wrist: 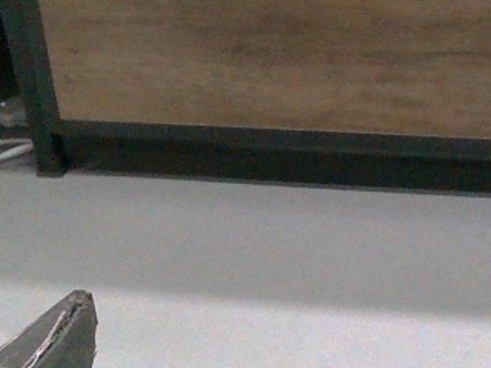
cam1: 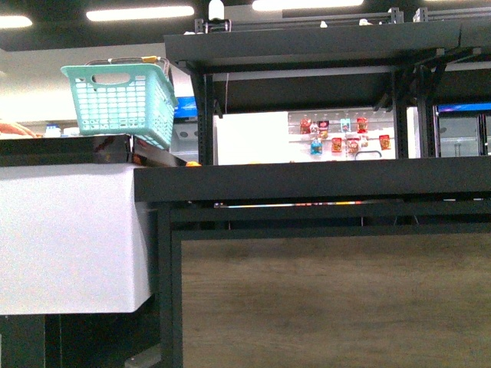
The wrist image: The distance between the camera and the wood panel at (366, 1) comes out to 0.872 meters.
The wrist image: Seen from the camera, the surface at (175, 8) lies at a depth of 0.928 meters.
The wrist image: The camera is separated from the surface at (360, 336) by 0.803 meters.
